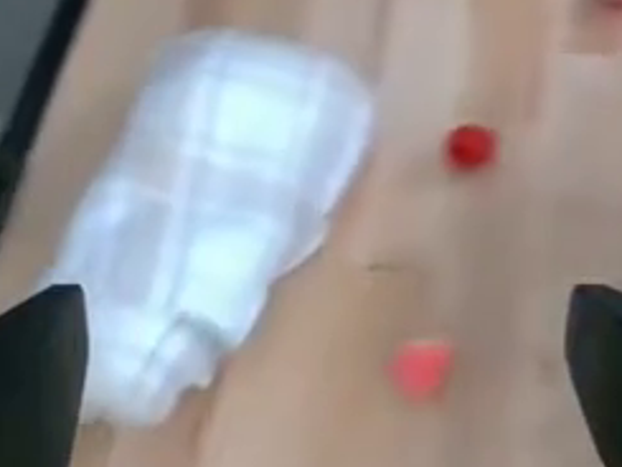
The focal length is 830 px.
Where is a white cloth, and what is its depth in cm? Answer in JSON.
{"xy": [222, 181], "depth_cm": 37.7}
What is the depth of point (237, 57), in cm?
39.4
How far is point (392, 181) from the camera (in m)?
0.421
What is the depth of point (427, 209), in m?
0.412
